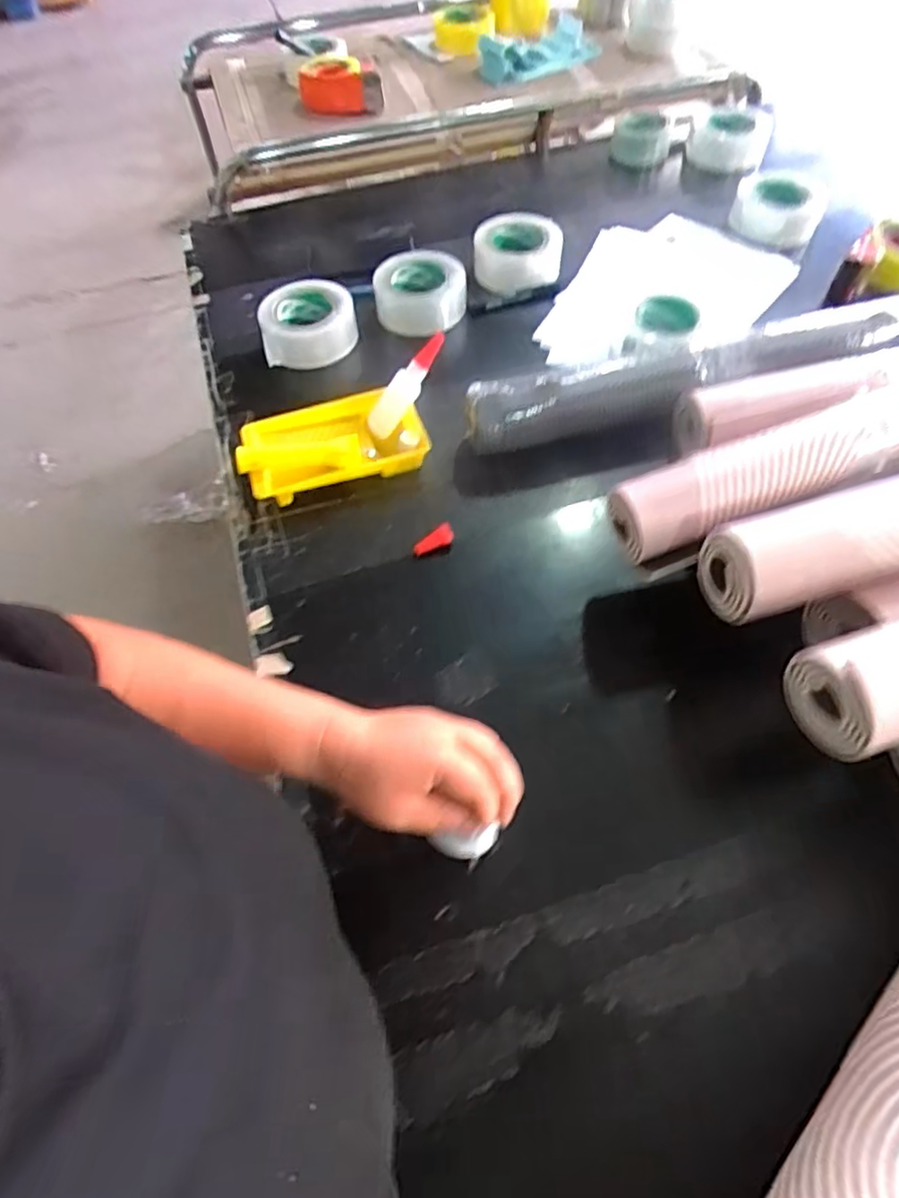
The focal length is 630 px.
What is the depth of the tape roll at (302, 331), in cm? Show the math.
Edges: (257, 324), (357, 324)
Actual span: about 13.6 cm
Span in pixels = 357 - 257 = 100 px
Depth = focal length * actual span / span in pixels = 630 * 13.6 / 100 = 85.7 cm
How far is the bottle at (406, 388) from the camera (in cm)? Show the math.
Edges: (442, 333), (372, 437)
Actual span: about 14.5 cm
Span in pixels = sqrt((442 - 372)^2 + (437 - 333)^2) = 125 px
Depth = focal length * actual span / span in pixels = 630 * 14.5 / 125 = 73.1 cm
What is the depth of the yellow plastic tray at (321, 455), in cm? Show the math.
Edges: (237, 471), (422, 421)
Actual span: about 22.1 cm
Span in pixels = sqrt((422 - 237)^2 + (471 - 421)^2) = 192 px
Depth = focal length * actual span / span in pixels = 630 * 22.1 / 192 = 72.5 cm
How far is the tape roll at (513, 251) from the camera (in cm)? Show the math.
Edges: (473, 255), (562, 255)
Actual span: about 13.0 cm
Span in pixels = 562 - 473 = 89 px
Depth = focal length * actual span / span in pixels = 630 * 13.0 / 89 = 92.0 cm
